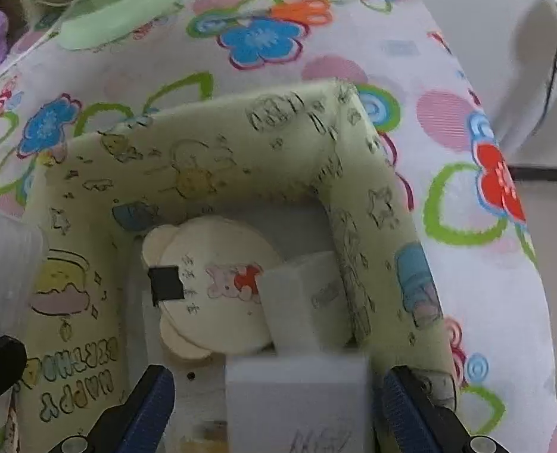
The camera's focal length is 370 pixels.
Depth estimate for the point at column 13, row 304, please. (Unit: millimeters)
I'd say 102 mm.

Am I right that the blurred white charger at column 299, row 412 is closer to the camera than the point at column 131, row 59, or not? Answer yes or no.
Yes.

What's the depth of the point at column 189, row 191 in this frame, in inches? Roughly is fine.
It's 8 in away.

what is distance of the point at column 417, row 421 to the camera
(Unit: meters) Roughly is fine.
Estimated at 0.08 m.

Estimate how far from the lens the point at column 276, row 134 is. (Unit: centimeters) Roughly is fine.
Roughly 17 cm from the viewpoint.

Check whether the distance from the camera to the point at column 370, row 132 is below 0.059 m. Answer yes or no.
No.

